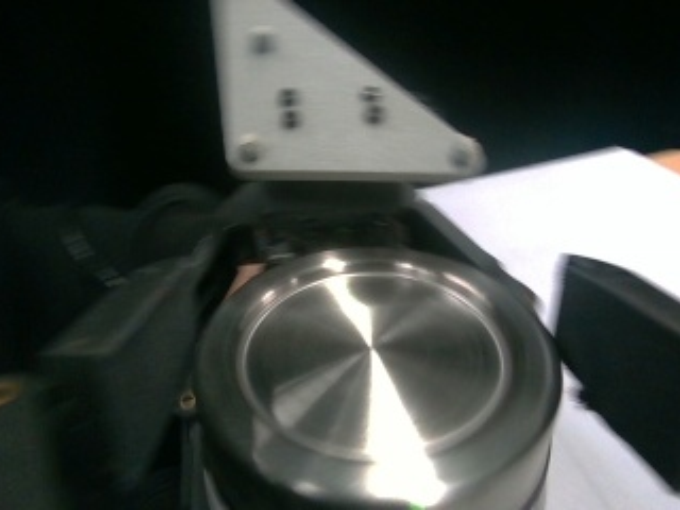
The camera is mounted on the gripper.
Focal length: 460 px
Could you check which is nearer to the camera, the point at (132, 103) or the lid seen at (372, 362)?
The lid seen at (372, 362)
Which of the point at (555, 440) and the point at (436, 411) is at the greater distance from the camera?
The point at (555, 440)
What's the camera's distance to the point at (415, 277)? Roughly is fine.
About 93 millimeters
In this picture, how far from the camera is the point at (602, 251)? Roughly is fine.
About 428 millimeters
Checking: how far is the point at (347, 355) from my camera right now? Roughly is fine.
About 80 millimeters
Can you tell how far the point at (279, 245) is from the camera? Roughly is fine.
About 151 millimeters
Next, the distance between the point at (602, 251) and the lid seen at (372, 362). Roughly is fine.
About 422 millimeters
